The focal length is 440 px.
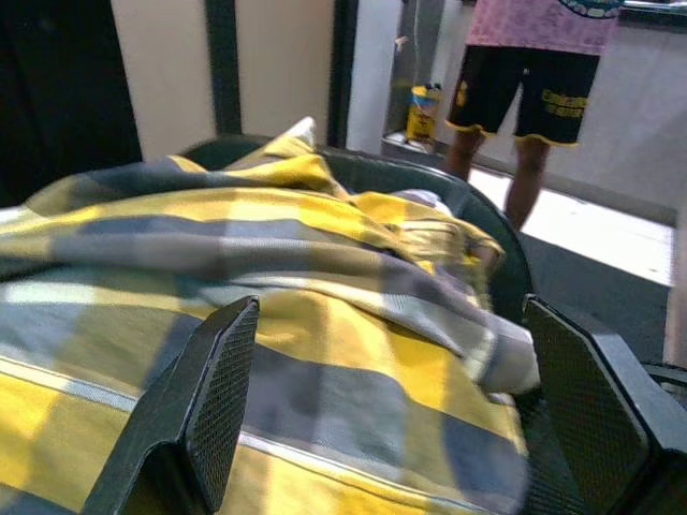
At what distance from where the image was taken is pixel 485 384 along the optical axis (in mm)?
209

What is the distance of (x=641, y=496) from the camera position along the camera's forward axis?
0.069 m

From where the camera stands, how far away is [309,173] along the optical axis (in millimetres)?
276

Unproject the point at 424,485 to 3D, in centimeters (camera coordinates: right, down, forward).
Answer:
(2.8, 8.0, 14.8)

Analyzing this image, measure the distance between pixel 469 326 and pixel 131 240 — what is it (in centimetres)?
15.9

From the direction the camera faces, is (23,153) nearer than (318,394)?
No

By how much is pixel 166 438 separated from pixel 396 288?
14.7 centimetres

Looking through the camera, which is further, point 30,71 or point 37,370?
point 30,71

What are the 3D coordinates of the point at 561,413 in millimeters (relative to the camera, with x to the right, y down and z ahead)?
(46, 34, 92)

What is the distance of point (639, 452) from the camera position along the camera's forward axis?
6.6 centimetres

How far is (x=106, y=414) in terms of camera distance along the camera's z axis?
13.6 centimetres

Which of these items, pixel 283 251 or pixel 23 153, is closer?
pixel 283 251

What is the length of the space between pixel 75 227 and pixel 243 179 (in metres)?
0.091

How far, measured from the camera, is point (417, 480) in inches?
5.85

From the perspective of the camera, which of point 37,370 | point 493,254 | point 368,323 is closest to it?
point 37,370

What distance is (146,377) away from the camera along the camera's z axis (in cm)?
15.0

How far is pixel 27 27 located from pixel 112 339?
34.5 centimetres

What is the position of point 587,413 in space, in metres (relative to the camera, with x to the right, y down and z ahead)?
(0.046, 0.031, 0.081)

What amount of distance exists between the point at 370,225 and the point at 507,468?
129mm

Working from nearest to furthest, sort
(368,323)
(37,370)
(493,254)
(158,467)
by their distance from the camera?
1. (158,467)
2. (37,370)
3. (368,323)
4. (493,254)

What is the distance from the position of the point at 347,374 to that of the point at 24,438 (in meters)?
0.103

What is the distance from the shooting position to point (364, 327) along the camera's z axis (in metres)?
0.182

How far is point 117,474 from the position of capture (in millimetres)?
63
